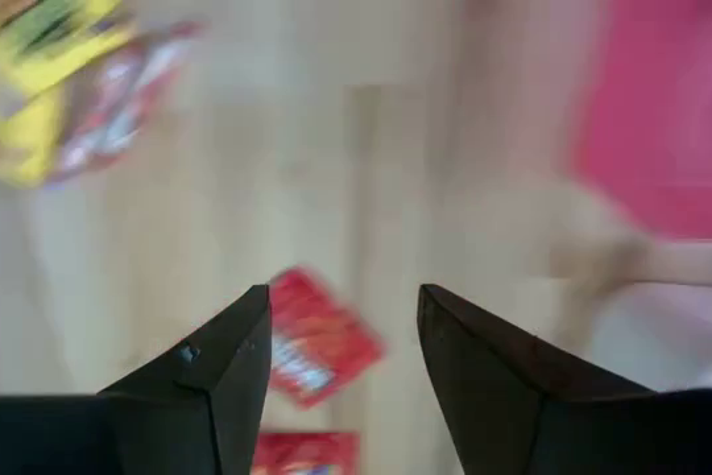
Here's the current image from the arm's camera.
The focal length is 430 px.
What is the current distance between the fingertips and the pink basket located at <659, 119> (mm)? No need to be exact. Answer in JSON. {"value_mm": 225}
